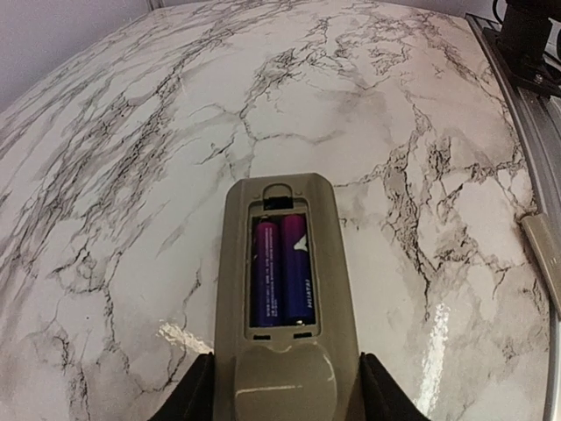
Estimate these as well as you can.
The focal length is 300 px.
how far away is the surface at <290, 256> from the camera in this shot 103 millimetres.
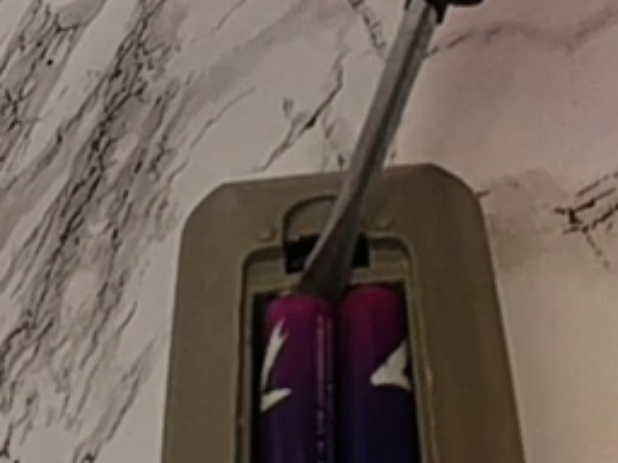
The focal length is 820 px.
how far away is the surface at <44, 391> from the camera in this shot 174 millimetres.
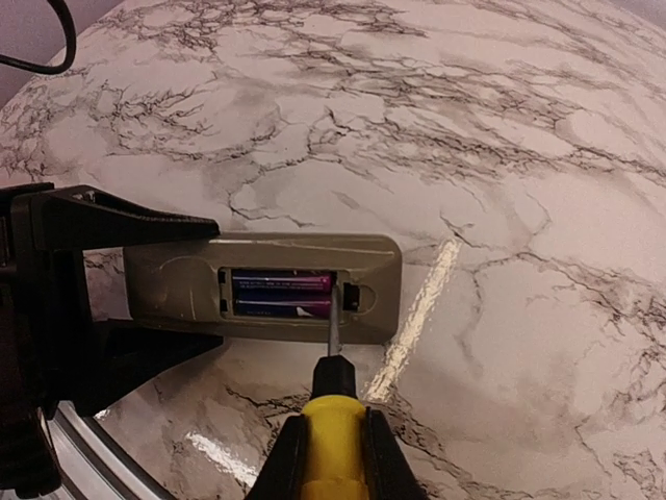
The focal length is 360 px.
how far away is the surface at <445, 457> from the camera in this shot 138 millimetres.
